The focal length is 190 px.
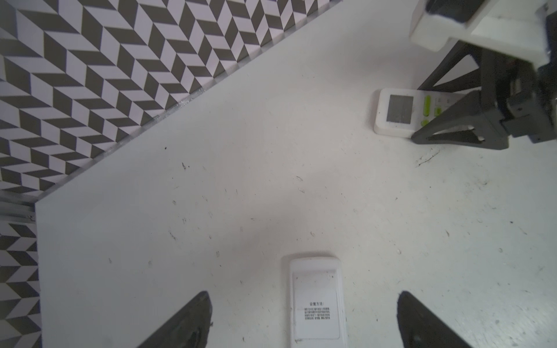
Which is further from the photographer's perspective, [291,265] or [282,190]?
[282,190]

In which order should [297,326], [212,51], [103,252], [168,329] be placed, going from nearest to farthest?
[168,329] → [297,326] → [103,252] → [212,51]

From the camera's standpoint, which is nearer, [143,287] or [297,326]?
[297,326]

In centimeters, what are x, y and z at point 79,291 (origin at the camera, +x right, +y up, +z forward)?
(-28.8, -12.7, 25.7)

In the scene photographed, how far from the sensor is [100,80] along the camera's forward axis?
0.29 m

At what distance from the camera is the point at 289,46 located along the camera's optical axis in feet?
1.11

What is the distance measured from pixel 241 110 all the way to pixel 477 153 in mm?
315

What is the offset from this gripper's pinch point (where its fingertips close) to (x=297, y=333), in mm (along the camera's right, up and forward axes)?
(0, -84, 101)

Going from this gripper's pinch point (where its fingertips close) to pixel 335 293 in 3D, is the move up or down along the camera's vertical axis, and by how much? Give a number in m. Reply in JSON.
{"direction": "down", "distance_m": 0.046}

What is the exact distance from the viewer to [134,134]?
341 millimetres

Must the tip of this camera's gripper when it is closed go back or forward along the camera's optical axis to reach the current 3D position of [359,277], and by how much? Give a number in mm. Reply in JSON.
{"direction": "forward", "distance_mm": 111}

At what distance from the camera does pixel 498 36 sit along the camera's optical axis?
126 mm

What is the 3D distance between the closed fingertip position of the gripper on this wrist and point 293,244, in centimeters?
13.2

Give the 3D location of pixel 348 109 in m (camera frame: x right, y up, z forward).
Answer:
(0.072, 0.102, 0.271)

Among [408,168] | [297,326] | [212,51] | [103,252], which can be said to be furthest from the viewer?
[212,51]

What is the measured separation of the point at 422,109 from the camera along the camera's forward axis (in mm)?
235

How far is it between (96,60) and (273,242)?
1.124ft

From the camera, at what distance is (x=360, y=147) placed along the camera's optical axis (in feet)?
0.82

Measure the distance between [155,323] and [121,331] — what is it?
0.152ft

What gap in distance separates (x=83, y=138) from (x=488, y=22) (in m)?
0.52

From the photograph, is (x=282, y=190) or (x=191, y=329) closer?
(x=191, y=329)

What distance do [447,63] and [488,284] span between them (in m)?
0.21

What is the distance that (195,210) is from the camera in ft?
0.87

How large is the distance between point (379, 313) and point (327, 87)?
0.28 m

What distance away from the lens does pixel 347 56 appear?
0.995ft

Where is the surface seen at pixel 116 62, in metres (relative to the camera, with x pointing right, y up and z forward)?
(-0.264, 0.171, 0.284)

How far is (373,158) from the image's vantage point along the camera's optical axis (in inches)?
9.54
